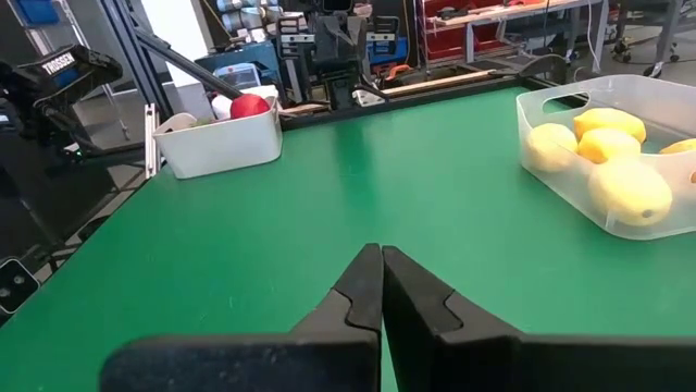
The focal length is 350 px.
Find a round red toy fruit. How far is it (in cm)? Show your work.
Location: (250, 105)
Edge pixels: (230, 108), (265, 101)
Size in pixels = √((265 - 230)² + (108 - 101)²) = 36 px
Real size ≈ 5.6 cm
Depth = focal length × real size / size in pixels = 350 × 5.6 / 36 = 54.4 cm
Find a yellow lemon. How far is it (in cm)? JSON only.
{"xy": [605, 145], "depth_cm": 34.2}
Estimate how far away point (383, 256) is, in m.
0.10
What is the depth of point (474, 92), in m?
0.71
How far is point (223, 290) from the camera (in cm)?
32.4
